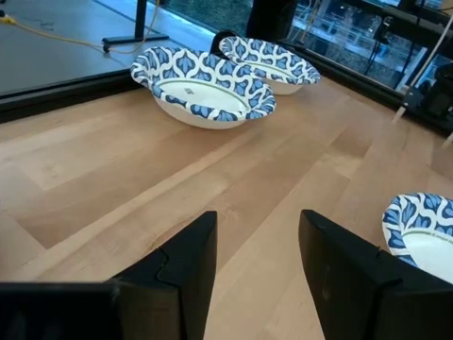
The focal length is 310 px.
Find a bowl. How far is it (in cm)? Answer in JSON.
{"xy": [207, 90], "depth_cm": 44.0}
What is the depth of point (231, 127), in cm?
35.9
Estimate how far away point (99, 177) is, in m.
0.257
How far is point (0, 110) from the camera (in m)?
0.274
